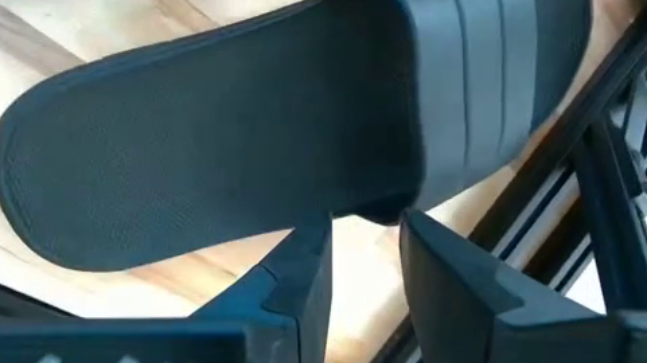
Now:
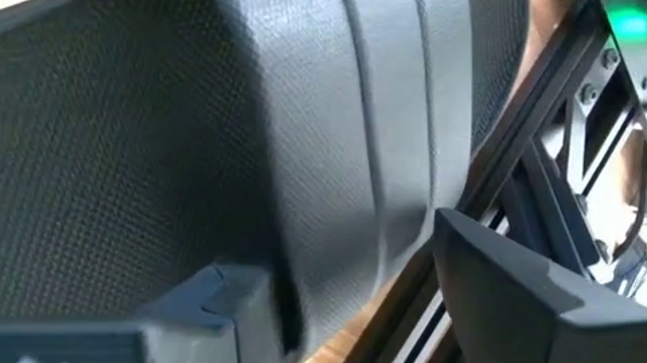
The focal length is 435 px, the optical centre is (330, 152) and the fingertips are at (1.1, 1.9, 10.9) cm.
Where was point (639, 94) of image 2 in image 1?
out of view
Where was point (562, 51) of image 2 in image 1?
[634, 41]
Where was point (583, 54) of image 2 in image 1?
out of view
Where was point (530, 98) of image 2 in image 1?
[603, 79]
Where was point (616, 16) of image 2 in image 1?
out of view
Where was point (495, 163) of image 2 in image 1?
[572, 125]
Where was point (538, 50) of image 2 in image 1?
[614, 40]
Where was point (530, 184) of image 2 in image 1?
[596, 144]
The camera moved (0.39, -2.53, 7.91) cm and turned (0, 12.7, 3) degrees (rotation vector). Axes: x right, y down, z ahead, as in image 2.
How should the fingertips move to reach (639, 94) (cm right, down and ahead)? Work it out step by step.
In image 1: out of view, so can't triangulate
Estimated depth ≈ 22.6 cm
Right of the camera ≈ 16.3 cm
Down from the camera ≈ -3.0 cm
Offset = (right, down, depth) - fingertips = (16.3, -3.0, 22.6) - (1.1, 1.9, 10.9) = (15.2, -4.9, 11.7) cm
If I closed now, would that point be between the fingertips? no
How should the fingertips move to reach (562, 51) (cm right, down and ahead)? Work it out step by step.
In image 1: (634, 41)
Lens distortion: small
Corrected for the turn = (634, 41) rotated by (0, -12.7, -3) degrees = (503, 42)
Disparity in x = 503 - 562 = -59 px
Pixels from centre = 503 - 330 = 173 px
Depth = (focal length · move right - pixels from centre · move ahead) / disparity = (435 · 0.39 - 173 · 7.91) / (-59) = (169.65 - 1368.43) / (-59) = -1198.78 / (-59) = 20.3 cm
Right of the camera = (x - centre x) · depth / focal length = (562 - 330) · 20.3 / 435 = 10.8 cm
Down from the camera = (y - centre y) · depth / focal length = (51 - 152) · 20.3 / 435 = -4.7 cm
Offset = (right, down, depth) - fingertips = (10.8, -4.7, 20.3) - (1.1, 1.9, 10.9) = (9.7, -6.6, 9.4) cm
If I closed now, would that point be between the fingertips? no
